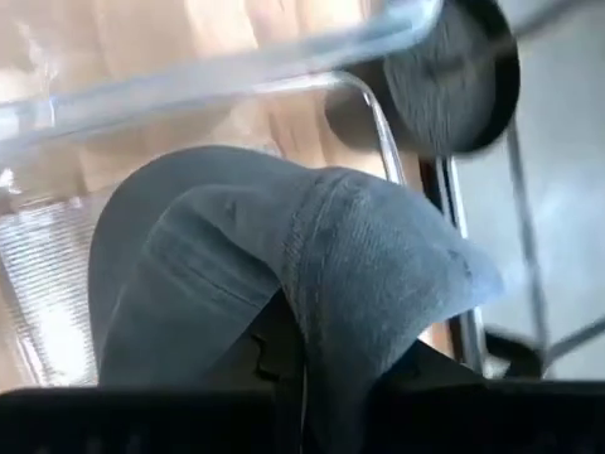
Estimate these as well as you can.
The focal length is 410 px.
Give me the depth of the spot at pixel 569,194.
1804 mm
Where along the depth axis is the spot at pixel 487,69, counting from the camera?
299 mm
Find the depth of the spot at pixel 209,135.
290 mm
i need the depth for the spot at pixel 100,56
256 mm
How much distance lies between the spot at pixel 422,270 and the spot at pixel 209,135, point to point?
234 mm
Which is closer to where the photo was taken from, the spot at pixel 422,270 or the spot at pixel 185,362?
the spot at pixel 422,270
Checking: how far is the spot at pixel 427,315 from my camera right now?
84 mm
